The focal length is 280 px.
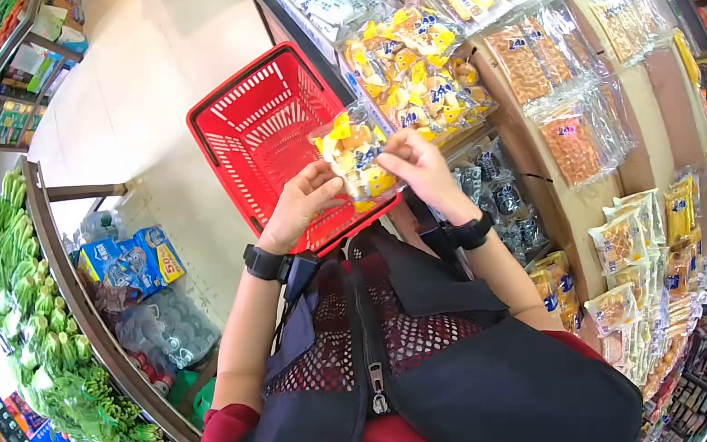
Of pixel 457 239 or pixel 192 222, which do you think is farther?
pixel 192 222

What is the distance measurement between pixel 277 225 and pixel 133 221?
169.2 centimetres

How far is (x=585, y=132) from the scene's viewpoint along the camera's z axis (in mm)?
329

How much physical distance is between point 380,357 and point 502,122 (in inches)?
18.91

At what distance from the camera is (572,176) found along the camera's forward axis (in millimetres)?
378

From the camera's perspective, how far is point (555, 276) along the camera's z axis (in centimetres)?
48.9

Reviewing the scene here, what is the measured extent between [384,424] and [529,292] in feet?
0.89

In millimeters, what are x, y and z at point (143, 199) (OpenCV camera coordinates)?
(-1290, -121, 1341)

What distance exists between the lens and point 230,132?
736mm

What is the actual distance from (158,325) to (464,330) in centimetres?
138.1

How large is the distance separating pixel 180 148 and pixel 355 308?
4.785ft

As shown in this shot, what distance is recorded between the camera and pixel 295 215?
327mm

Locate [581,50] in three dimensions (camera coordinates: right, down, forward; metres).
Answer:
(0.429, -0.318, 0.311)

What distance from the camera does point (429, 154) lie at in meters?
0.32

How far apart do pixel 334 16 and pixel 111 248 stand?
1.27m

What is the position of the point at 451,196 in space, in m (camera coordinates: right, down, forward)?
(0.120, -0.030, 0.325)

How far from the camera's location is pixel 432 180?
1.064 ft

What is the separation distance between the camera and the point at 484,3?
0.983ft

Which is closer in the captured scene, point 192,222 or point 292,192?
point 292,192

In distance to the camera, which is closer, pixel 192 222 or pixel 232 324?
pixel 232 324

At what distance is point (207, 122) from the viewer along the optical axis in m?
0.62
